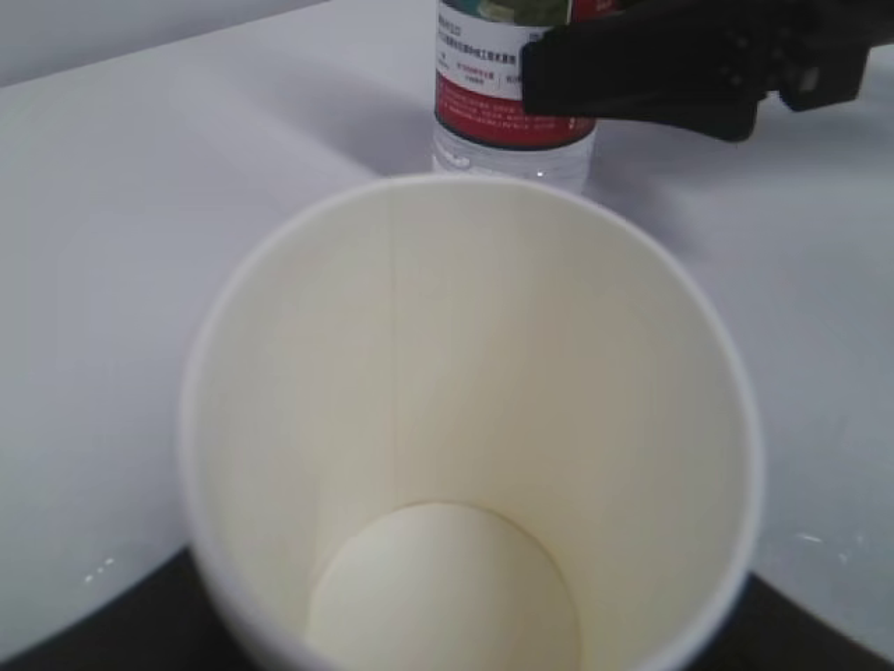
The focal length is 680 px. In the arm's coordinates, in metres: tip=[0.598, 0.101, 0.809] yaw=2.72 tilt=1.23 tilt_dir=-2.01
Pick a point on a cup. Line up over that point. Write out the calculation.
Cup: at (510, 537)
Spot straight below the gripper: (447, 611)
Error right in the picture ≈ 0.015 m
Error up in the picture ≈ 0.018 m
Picture right, in the arm's axes = (cos(yaw), sin(yaw)) = (cos(2.72), sin(2.72)) = (-0.912, 0.409)
Picture up, in the arm's axes = (-sin(yaw), cos(yaw)) = (-0.409, -0.912)
Move = error right · picture right + error up · picture up = 0.015 · (-0.912, 0.409) + 0.018 · (-0.409, -0.912) = (-0.021, -0.010) m
Goal = tip + move = (0.598, 0.101) + (-0.021, -0.010) = (0.577, 0.091) m
Length of the move = √((-0.021)² + (-0.010)²) = 0.023 m
Lined up already (within 0.02 m)? 0.023 ≥ 0.02, so no
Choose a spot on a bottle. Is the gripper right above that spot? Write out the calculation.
Bottle: at (485, 136)
Spot straight below the gripper: (447, 611)
Error right in the picture ≈ 0.011 m
Error up in the picture ≈ 0.165 m
Picture right, in the arm's axes = (cos(yaw), sin(yaw)) = (cos(2.72), sin(2.72)) = (-0.912, 0.409)
Picture up, in the arm's axes = (-sin(yaw), cos(yaw)) = (-0.409, -0.912)
Move = error right · picture right + error up · picture up = 0.011 · (-0.912, 0.409) + 0.165 · (-0.409, -0.912) = (-0.078, -0.146) m
Goal = tip + move = (0.598, 0.101) + (-0.078, -0.146) = (0.520, -0.045) m
Length of the move = √((-0.078)² + (-0.146)²) = 0.166 m
Lined up (within 0.02 m)? 0.166 ≥ 0.02, so no
